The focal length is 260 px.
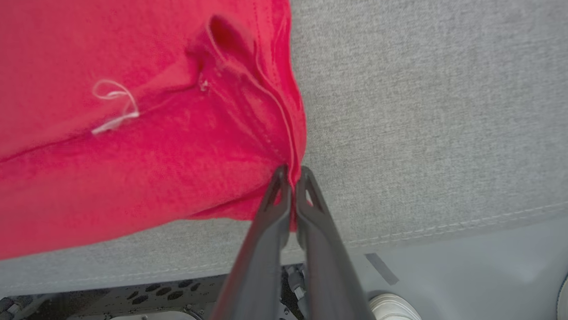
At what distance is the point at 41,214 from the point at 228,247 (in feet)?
0.362

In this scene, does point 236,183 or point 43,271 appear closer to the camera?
point 236,183

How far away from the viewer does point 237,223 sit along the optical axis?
5.84 inches

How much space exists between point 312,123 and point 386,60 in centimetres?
4.8

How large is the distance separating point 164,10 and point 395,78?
0.119m

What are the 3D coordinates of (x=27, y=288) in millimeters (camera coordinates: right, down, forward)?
(-179, 90, 168)

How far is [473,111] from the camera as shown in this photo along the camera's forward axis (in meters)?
0.128

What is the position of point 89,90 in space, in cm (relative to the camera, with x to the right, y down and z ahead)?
(-10.1, -3.6, 12.6)

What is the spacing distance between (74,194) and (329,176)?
0.463 feet

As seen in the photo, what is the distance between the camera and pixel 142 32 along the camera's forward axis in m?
0.120

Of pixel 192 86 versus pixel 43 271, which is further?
pixel 43 271

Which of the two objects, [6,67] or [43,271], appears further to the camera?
[43,271]

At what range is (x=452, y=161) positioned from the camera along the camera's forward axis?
13.3 cm

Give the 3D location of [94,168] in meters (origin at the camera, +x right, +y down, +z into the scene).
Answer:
(-0.103, 0.005, 0.134)

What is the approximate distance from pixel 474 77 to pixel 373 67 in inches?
2.06

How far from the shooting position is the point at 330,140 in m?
0.131

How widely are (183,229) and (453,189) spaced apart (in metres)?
0.154

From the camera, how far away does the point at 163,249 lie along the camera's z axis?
15.4 cm

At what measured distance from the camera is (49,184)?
5.38 inches

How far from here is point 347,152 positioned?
0.132 metres

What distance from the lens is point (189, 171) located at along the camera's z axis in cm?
13.1
